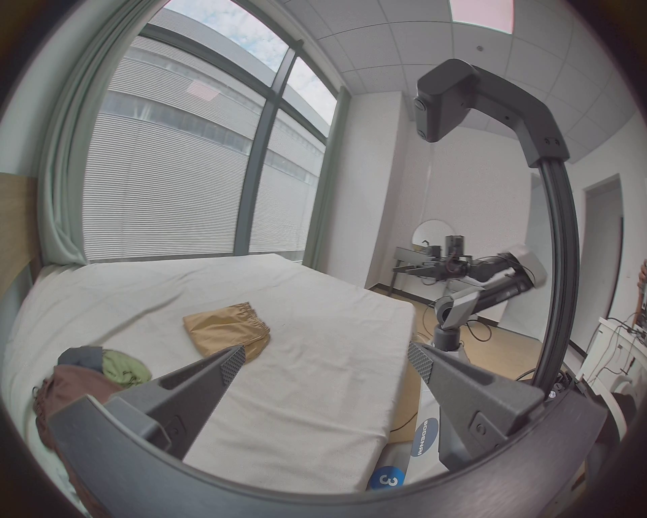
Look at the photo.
Pixel (172, 255) has a depth from the camera of 1059 mm.
Pixel (371, 344) has a depth from the camera of 637 mm.
By my estimate, pixel (289, 272) is 1318 mm from the camera.
Subtracting the depth of pixel (386, 306) from that of pixel (334, 267) gives 1263 mm.
In terms of distance to the camera, between pixel (360, 123) and pixel (223, 269) the larger belongs to pixel (360, 123).
The real-world distance between pixel (172, 255) and pixel (289, 272) is approximately 920 mm.
The segment joining pixel (360, 123) and pixel (386, 306) has a length of 2349 mm.
